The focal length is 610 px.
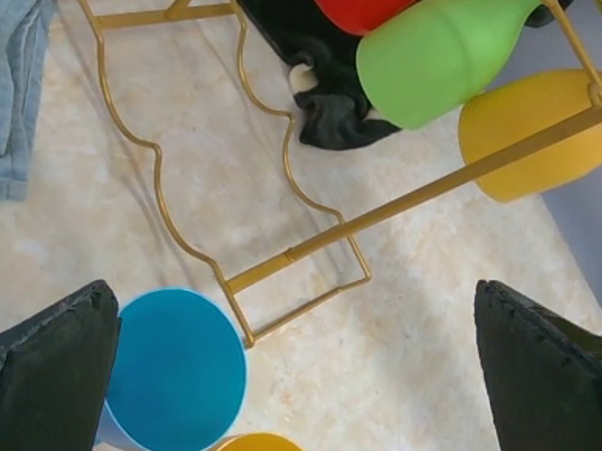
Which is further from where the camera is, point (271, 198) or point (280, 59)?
point (280, 59)

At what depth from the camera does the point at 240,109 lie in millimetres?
593

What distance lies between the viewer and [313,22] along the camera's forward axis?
0.614 metres

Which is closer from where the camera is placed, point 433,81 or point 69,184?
point 433,81

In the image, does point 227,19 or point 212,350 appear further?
point 227,19

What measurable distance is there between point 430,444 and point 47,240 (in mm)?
410

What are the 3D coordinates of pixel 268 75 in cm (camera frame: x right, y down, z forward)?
(-3.4, -15.5, 62.7)

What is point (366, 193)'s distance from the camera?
25.92 inches

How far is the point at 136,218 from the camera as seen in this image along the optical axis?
1.632 feet

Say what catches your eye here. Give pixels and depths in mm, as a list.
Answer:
- rack (489, 164): 367 mm

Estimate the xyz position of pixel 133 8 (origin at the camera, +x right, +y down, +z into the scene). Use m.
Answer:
(-0.155, -0.201, 0.555)

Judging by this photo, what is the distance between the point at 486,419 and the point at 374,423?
0.526 ft

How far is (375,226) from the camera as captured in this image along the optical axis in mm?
652

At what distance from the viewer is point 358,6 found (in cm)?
42.4

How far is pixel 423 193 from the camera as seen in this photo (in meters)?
0.405

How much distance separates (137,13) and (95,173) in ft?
0.502

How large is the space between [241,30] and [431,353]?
0.388 m

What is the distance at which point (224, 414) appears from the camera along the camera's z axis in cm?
32.5
